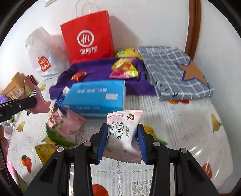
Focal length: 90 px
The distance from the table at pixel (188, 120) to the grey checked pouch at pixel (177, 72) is 207 mm.
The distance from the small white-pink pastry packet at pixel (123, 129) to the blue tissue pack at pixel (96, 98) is 113 mm.
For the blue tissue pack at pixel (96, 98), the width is 95 mm.
